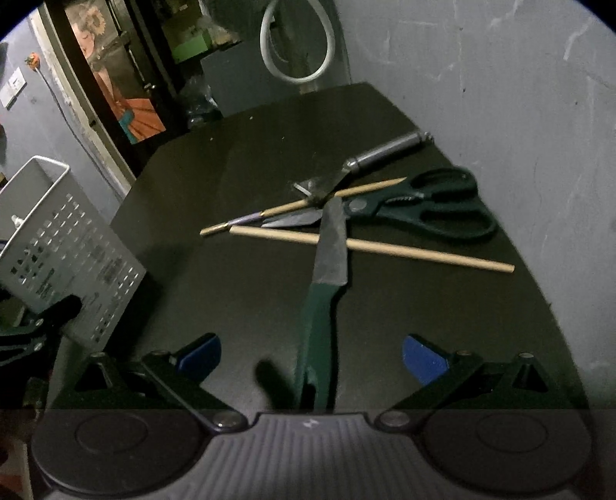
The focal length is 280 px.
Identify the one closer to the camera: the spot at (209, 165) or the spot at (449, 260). spot at (449, 260)
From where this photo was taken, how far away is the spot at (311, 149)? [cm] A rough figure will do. 34
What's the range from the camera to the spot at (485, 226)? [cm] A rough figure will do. 20
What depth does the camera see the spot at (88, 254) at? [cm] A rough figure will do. 20
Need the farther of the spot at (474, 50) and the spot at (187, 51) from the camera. spot at (187, 51)
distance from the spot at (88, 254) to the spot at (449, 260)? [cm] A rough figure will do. 30
